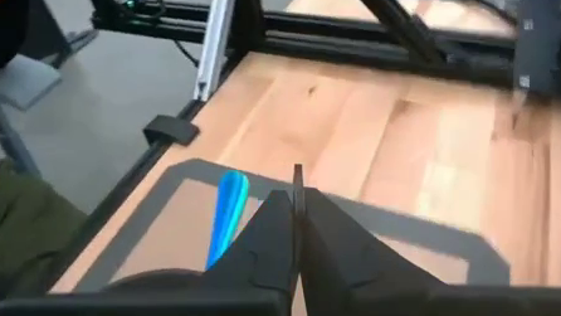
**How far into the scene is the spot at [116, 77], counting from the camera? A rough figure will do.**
1985 millimeters

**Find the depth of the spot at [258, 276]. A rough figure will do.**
63 millimeters

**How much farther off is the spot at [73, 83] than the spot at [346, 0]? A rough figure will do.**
1410 millimeters

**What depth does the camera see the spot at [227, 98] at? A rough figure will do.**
460 millimeters

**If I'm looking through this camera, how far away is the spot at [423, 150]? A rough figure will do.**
379 millimeters

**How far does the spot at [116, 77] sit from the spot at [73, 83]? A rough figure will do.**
228 millimeters

